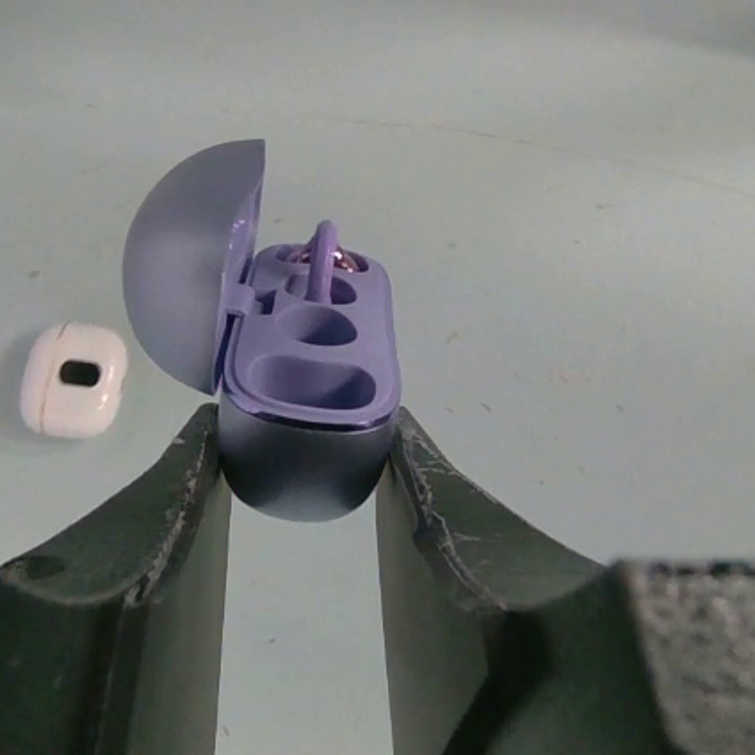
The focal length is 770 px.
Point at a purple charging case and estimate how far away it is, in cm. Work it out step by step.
Pixel: (269, 344)
Edges: (174, 168), (375, 484)
Apparent size = sqrt((375 - 174)^2 + (484 - 168)^2) = 375 px
Physical size ≈ 6.0 cm
Depth = focal length * physical size / apparent size = 770 * 6.0 / 375 = 12.3 cm
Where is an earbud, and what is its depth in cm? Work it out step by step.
Pixel: (77, 364)
Edges: (63, 436), (83, 322)
Apparent size = sqrt((83 - 63)^2 + (436 - 322)^2) = 116 px
Physical size ≈ 5.3 cm
Depth = focal length * physical size / apparent size = 770 * 5.3 / 116 = 35.2 cm
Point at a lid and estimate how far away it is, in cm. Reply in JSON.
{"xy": [191, 234], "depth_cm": 11.3}
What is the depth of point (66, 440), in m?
0.359
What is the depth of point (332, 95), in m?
0.427
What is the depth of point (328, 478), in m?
0.111
